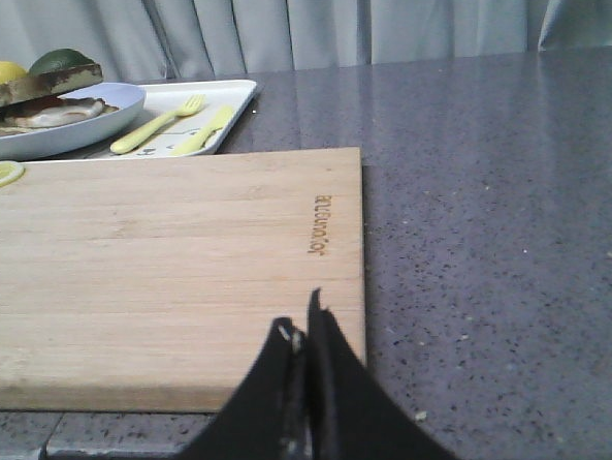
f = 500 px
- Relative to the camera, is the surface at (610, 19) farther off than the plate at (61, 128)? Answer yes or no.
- Yes
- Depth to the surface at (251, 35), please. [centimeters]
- 69.7 centimeters
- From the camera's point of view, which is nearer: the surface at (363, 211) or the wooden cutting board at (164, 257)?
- The wooden cutting board at (164, 257)
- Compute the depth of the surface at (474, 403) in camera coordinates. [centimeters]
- 19.4 centimeters
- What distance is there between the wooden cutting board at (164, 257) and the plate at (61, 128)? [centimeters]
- 22.9 centimeters
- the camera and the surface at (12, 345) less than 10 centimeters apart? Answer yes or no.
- No
